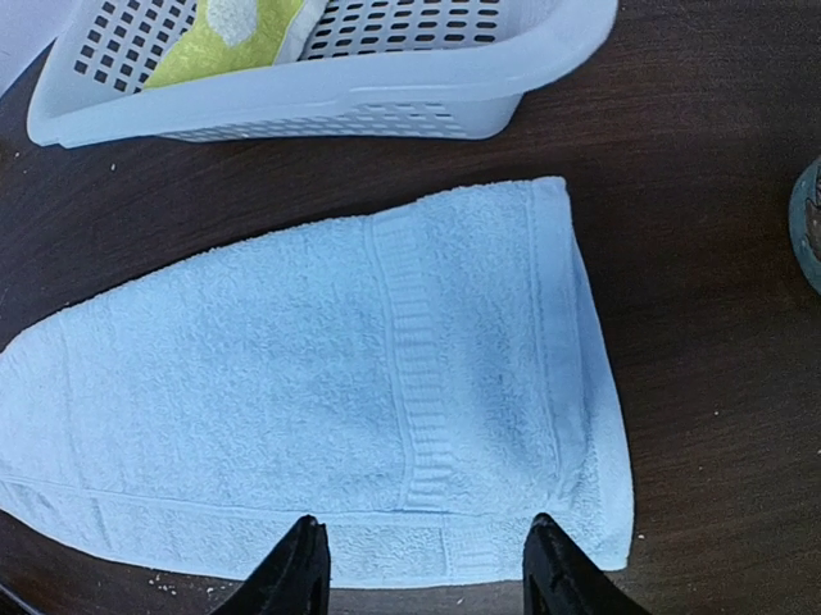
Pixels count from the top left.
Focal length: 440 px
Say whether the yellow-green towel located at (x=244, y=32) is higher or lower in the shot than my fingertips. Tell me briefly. In the shot, the yellow-green towel located at (x=244, y=32) appears higher than the fingertips.
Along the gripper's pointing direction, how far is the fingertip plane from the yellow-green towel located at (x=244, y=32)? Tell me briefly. 15.1 centimeters ahead.
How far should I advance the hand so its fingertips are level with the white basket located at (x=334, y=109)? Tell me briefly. 4.6 centimeters or so.
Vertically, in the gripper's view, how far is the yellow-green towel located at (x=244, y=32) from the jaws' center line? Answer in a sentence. Jog 14.1 centimeters up.
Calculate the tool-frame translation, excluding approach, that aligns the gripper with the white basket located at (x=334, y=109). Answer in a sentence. You'd move 2.2 centimeters to the left and 9.1 centimeters up.
